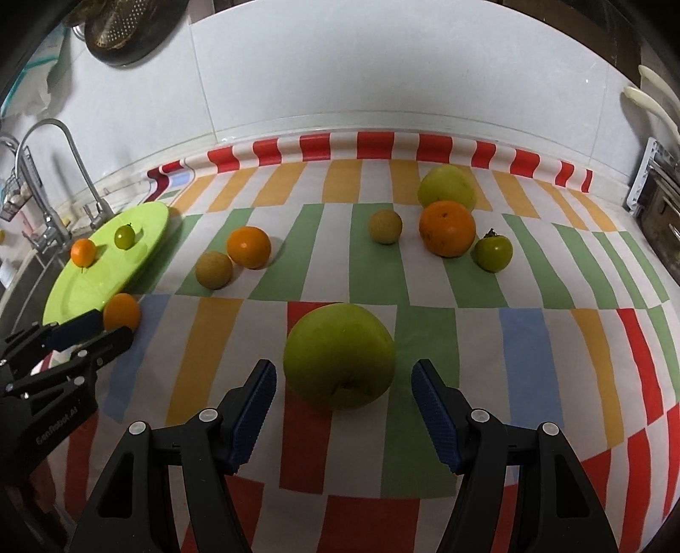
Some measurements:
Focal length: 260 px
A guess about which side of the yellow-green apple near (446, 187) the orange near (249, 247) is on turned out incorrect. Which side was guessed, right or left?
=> Right.
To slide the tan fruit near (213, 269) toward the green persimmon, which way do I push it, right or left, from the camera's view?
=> Right.
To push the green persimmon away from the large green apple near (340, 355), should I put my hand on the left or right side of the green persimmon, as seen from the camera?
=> Left.
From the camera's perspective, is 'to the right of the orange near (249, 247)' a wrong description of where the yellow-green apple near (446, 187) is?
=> No.
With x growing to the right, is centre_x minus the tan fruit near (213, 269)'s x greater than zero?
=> Yes.
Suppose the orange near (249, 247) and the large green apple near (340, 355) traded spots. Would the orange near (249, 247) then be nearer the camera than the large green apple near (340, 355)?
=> Yes.
